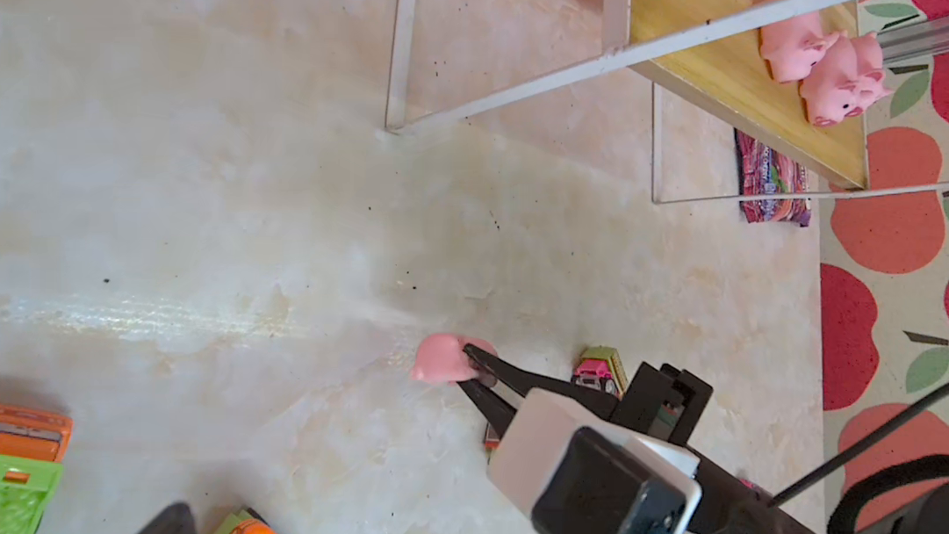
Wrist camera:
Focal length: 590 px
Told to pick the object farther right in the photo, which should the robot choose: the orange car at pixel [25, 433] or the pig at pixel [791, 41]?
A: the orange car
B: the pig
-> B
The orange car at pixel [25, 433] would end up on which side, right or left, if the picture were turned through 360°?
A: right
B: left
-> B
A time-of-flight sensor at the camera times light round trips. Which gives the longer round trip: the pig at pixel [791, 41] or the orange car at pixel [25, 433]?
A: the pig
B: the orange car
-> A
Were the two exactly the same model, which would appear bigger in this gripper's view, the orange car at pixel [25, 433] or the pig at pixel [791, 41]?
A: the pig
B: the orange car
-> B
